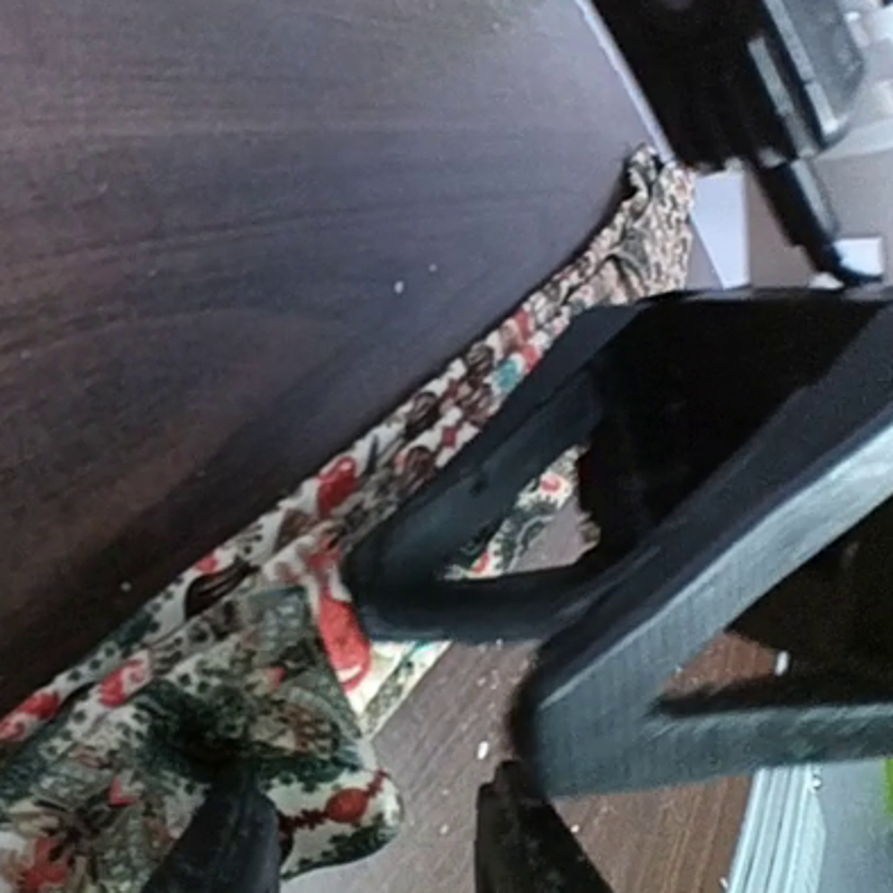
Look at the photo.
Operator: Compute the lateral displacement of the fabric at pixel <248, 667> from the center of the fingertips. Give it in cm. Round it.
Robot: 2 cm left
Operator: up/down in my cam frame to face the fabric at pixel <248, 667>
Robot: up
